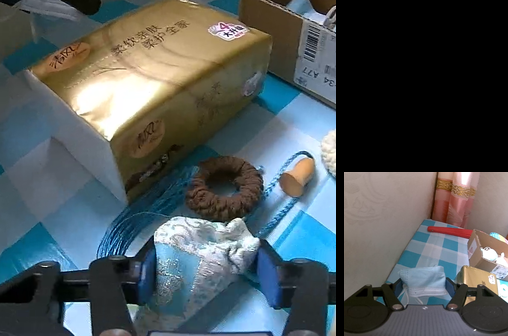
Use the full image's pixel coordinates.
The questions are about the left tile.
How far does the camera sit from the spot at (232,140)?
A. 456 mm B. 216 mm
B

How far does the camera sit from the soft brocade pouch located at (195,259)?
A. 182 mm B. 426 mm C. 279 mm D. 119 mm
D

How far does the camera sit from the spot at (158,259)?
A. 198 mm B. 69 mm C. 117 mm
C

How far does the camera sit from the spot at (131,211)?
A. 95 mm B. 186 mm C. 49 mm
B

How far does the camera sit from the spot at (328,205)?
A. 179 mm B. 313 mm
A

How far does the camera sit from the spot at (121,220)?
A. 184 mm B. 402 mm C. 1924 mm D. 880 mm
A

